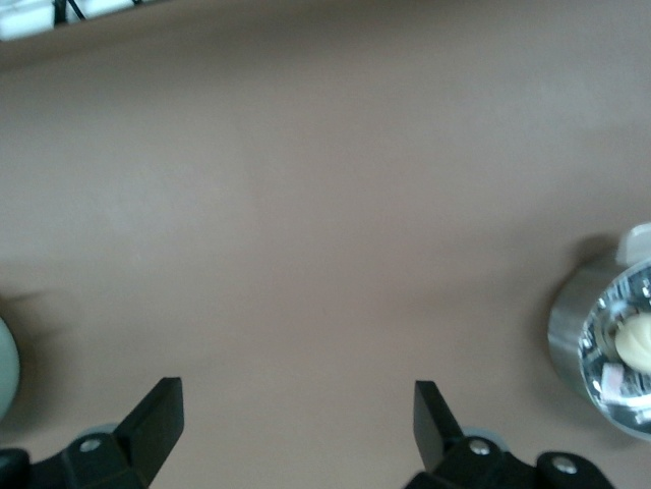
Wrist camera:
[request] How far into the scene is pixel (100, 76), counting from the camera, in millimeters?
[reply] Around 529 millimeters
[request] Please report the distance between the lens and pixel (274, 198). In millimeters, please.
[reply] Around 543 millimeters
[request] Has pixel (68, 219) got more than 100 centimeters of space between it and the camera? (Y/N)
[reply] N
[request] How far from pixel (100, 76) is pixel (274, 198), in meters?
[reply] Around 0.287 meters
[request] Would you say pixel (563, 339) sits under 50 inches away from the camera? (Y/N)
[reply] Y
